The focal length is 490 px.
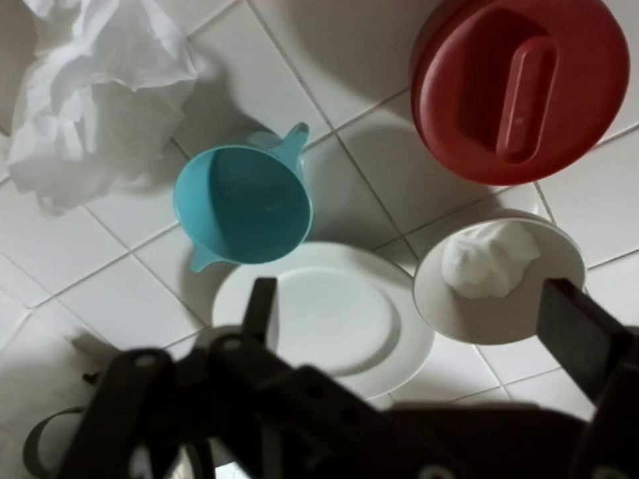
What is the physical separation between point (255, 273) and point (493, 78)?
25.0cm

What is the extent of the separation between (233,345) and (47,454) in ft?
1.352

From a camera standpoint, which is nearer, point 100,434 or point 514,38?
point 100,434

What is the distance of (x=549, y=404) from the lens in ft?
1.726

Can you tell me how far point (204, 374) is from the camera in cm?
11.2

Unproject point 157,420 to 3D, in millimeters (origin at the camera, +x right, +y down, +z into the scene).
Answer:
(-31, 35, 95)

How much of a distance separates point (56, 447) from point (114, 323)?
123 millimetres

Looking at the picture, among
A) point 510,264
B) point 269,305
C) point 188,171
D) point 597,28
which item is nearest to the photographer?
point 269,305

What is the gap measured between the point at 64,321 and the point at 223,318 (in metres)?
0.180

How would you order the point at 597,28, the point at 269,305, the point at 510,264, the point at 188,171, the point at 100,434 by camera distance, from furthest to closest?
the point at 510,264, the point at 188,171, the point at 597,28, the point at 269,305, the point at 100,434

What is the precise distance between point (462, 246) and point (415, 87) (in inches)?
6.34

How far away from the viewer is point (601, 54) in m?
0.262

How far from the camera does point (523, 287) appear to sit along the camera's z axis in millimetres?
407

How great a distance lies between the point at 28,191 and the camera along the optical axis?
0.352 metres

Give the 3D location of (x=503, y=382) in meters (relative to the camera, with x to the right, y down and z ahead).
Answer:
(0.194, 0.151, 0.515)

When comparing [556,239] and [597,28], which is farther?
[556,239]

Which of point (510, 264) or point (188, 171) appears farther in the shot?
point (510, 264)

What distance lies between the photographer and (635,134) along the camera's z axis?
1.149 feet

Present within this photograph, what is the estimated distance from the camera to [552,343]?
5.99 inches

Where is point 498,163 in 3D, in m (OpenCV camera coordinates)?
(0.111, -0.048, 0.305)

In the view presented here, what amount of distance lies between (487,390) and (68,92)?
1.569 feet

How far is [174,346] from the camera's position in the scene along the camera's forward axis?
516 mm

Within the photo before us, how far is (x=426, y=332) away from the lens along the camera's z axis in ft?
1.490
